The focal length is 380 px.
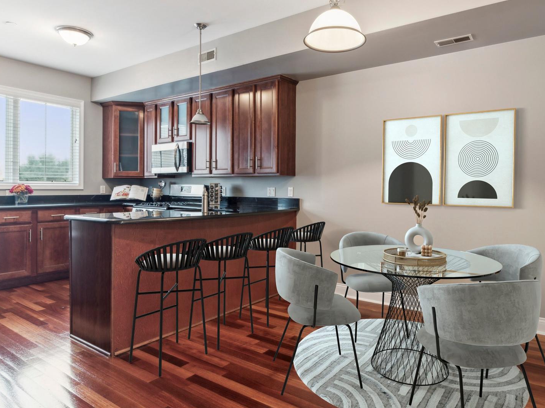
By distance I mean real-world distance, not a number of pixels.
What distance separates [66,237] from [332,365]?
412cm

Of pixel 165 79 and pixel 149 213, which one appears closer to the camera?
pixel 149 213

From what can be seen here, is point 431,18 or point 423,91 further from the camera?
point 423,91

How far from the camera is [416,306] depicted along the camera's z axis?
2.69m

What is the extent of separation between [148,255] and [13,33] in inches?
134

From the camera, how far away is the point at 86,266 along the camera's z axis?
3092mm

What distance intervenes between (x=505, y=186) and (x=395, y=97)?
1350mm

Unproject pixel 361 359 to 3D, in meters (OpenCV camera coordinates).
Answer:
(0.63, 1.09, 2.65)

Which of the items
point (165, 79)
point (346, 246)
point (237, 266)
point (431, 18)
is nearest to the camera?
point (431, 18)

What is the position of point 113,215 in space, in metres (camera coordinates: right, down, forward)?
(-1.31, 0.08, 3.28)

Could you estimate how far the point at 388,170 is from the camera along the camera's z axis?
149 inches

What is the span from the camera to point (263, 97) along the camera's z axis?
4390 millimetres

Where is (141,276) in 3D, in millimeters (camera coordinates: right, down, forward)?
(-988, 552, 3025)

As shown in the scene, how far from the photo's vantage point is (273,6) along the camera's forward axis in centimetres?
335

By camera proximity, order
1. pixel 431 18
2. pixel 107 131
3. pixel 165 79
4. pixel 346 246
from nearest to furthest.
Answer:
pixel 431 18 → pixel 346 246 → pixel 165 79 → pixel 107 131

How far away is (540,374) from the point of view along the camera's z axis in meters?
2.38

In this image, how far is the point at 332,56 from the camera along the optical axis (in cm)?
351

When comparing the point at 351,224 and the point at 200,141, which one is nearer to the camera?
the point at 351,224

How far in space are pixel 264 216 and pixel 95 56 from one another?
3038 millimetres

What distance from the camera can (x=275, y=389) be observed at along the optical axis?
231 cm

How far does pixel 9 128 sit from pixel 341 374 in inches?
204

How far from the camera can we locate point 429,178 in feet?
11.6

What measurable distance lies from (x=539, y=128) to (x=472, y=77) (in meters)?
0.72
